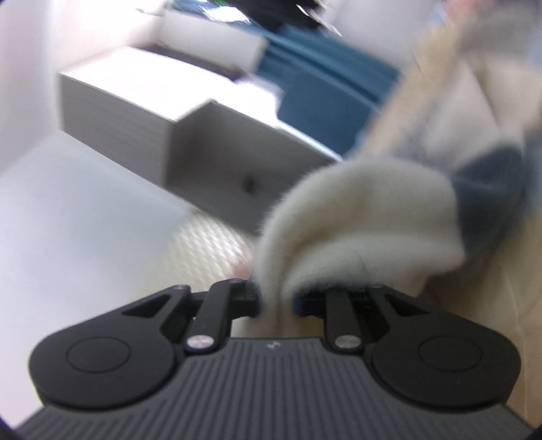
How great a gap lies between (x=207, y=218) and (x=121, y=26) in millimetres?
1788

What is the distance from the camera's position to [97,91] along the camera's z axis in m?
1.058

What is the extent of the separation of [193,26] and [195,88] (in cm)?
91.0

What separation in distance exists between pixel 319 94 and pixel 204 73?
3.328 feet

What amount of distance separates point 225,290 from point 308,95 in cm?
133.1

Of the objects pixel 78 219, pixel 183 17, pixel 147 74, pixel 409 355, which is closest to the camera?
pixel 409 355

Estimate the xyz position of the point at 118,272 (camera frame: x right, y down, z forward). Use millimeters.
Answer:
(-806, 323, 1070)

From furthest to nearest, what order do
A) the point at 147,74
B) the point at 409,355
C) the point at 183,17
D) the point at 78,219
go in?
1. the point at 183,17
2. the point at 147,74
3. the point at 78,219
4. the point at 409,355

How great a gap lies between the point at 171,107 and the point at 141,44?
51.62 inches

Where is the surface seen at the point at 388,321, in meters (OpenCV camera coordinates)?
(0.032, 0.032, 0.062)

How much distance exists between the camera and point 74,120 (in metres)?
1.208

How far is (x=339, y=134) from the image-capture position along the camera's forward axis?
51.70 inches

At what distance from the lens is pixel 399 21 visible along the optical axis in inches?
55.92

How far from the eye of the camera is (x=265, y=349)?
5.6 cm

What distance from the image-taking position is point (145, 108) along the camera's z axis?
3.533ft

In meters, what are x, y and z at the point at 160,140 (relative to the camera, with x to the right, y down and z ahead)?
(-0.599, -0.357, 1.164)

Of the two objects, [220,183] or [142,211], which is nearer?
[142,211]

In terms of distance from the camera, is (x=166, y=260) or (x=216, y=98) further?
(x=216, y=98)

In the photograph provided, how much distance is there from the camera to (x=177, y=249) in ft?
3.868

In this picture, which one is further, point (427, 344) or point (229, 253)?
point (229, 253)

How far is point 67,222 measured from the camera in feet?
3.485

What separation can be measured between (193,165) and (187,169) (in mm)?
57

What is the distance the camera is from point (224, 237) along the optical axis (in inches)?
53.29
